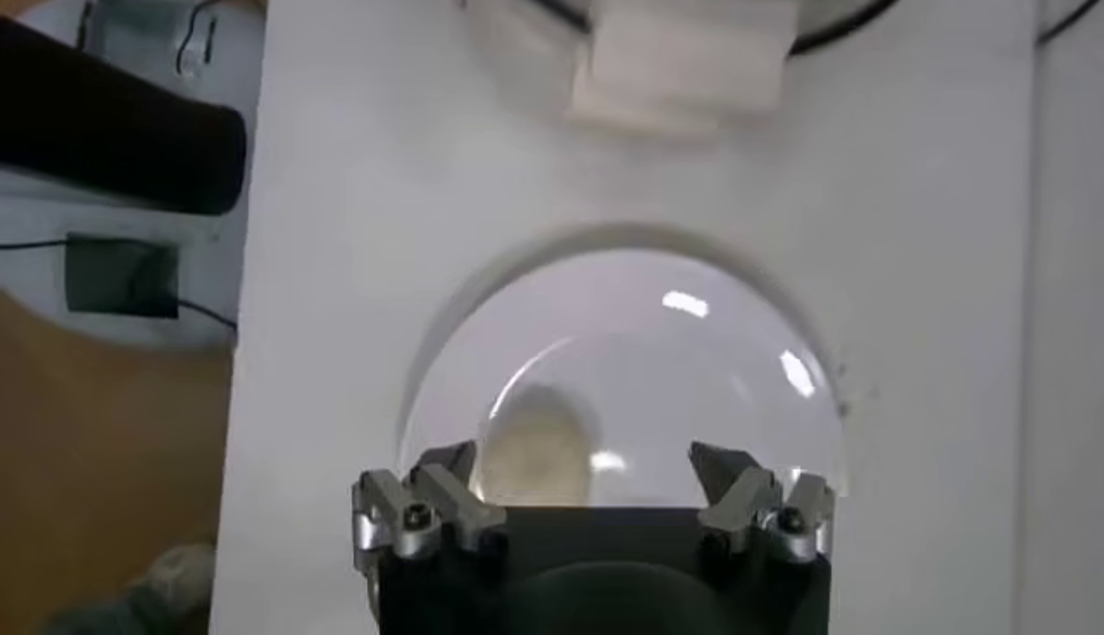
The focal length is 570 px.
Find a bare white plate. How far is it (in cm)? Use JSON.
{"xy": [633, 333], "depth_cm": 37.8}
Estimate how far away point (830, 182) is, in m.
0.392
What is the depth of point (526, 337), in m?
0.369
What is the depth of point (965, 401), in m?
0.393
